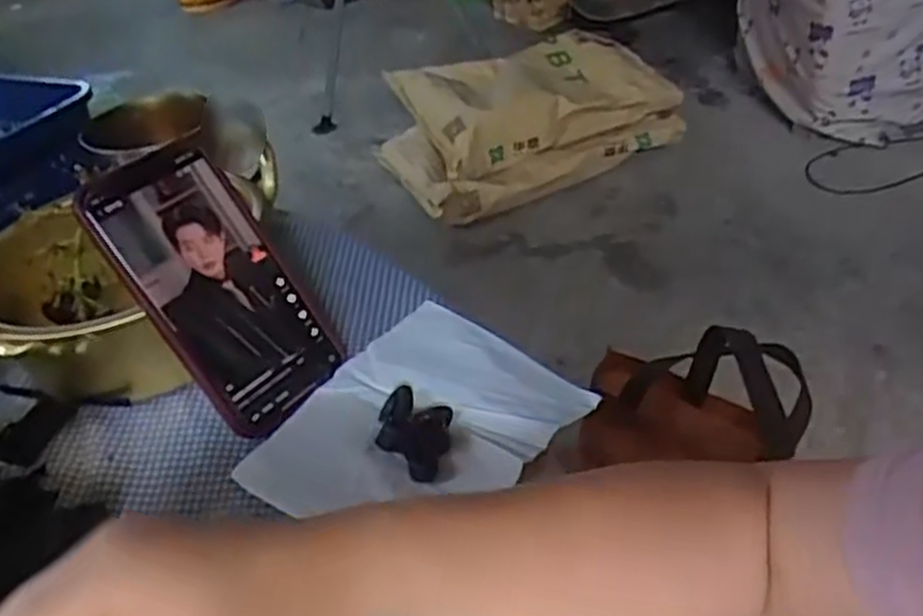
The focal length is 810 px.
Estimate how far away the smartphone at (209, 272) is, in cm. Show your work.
Opposite edges: (125, 164), (302, 404)
Physical span parallel to the image plane ≈ 16.4 cm
Span in pixels = √((302 - 125)² + (404 - 164)²) = 298 px
Depth = focal length · physical span / span in pixels = 810 · 16.4 / 298 = 44.6 cm
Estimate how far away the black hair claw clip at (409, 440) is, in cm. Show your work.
Opposite edges: (449, 406), (411, 479)
Physical span parallel to the image plane ≈ 4.4 cm
Span in pixels = √((449 - 411)² + (479 - 406)²) = 82 px
Depth = focal length · physical span / span in pixels = 810 · 4.4 / 82 = 43.5 cm
